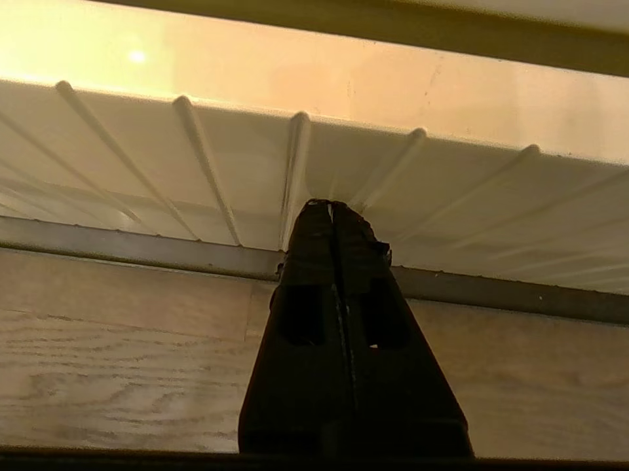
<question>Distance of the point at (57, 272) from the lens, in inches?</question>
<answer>18.2 inches</answer>
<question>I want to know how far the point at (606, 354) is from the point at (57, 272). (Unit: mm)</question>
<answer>646 millimetres</answer>
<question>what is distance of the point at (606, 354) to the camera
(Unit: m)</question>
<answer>0.511 metres</answer>
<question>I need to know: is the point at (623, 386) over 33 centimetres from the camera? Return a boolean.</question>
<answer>true</answer>
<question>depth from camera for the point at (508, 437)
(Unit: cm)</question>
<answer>47.9 centimetres</answer>
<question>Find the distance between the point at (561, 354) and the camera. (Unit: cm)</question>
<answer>50.5 centimetres</answer>
